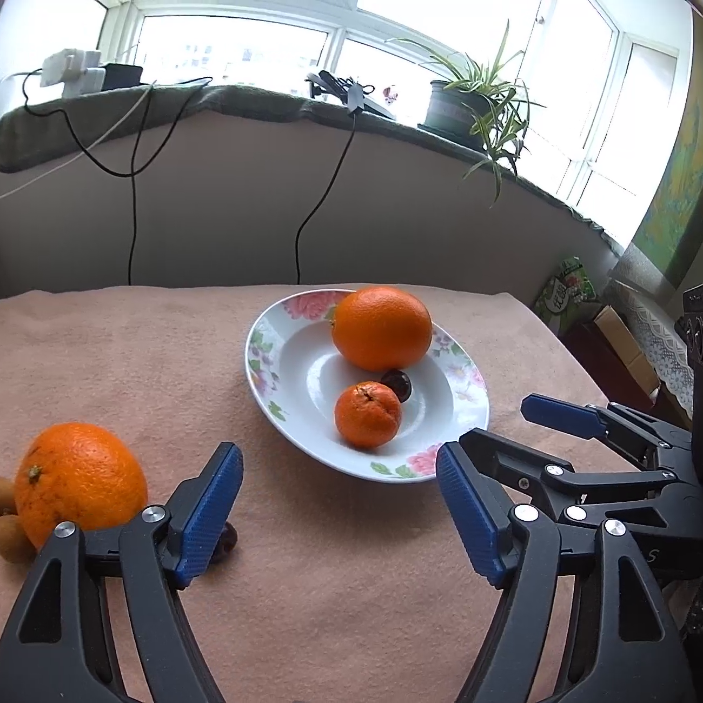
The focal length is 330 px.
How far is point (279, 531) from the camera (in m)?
0.156
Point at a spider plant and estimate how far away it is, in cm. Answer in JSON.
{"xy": [503, 125], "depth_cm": 34.7}
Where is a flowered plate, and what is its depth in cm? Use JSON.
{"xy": [296, 372], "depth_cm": 23.1}
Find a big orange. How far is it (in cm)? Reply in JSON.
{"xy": [380, 325], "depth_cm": 22.0}
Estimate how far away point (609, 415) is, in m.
0.148
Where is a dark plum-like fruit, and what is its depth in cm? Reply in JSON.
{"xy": [395, 377], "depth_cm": 23.3}
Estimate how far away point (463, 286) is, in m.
0.630
